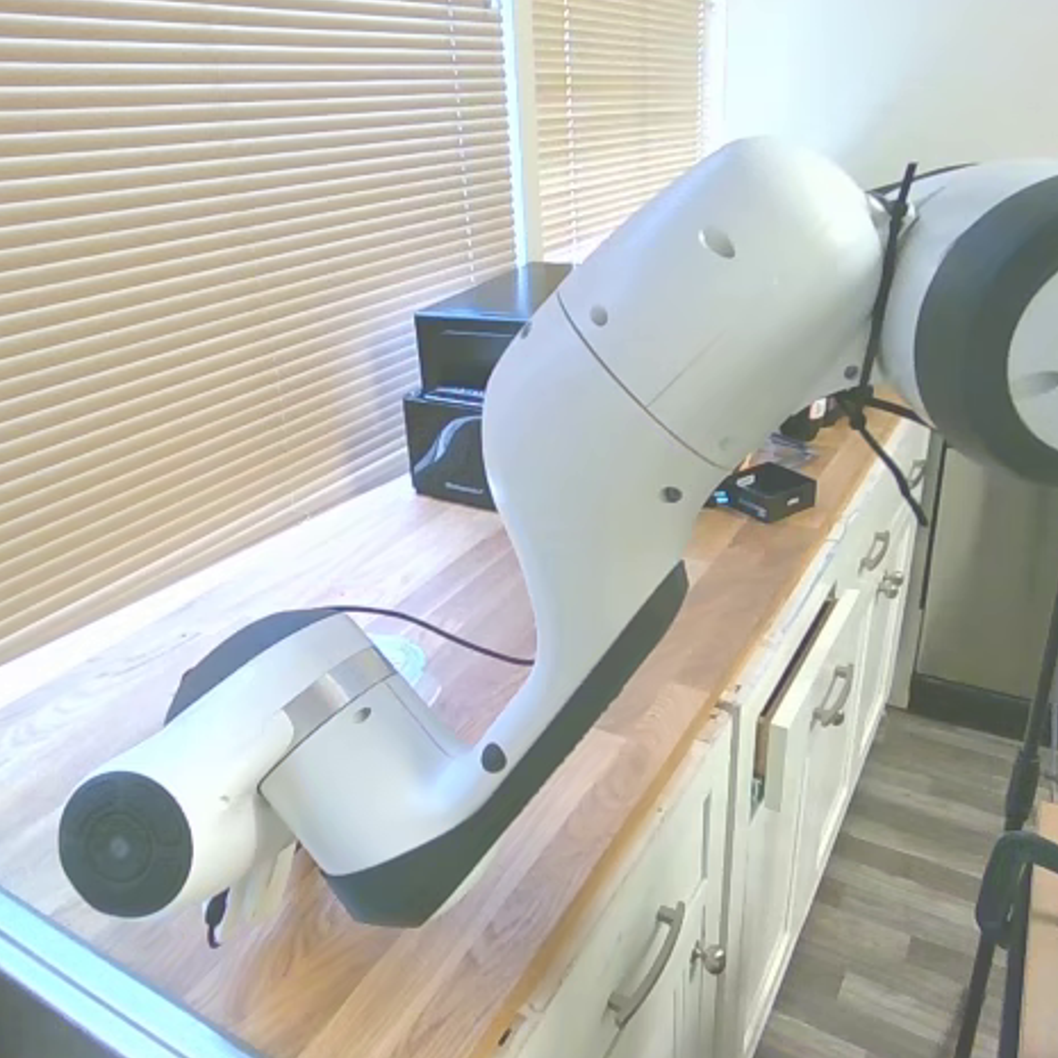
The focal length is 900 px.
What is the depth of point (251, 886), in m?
0.58
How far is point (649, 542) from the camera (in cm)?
37.1
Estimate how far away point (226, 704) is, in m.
0.45
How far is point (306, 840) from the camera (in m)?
0.46
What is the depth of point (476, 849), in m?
0.44
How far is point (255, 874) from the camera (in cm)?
58.4
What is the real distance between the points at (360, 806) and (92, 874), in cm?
12.4
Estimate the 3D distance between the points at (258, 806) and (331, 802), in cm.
5.0
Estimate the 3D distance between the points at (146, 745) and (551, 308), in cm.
28.3
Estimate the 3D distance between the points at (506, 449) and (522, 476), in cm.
1.3
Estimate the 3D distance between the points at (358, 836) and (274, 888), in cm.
23.6
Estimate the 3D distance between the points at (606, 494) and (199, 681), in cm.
25.0
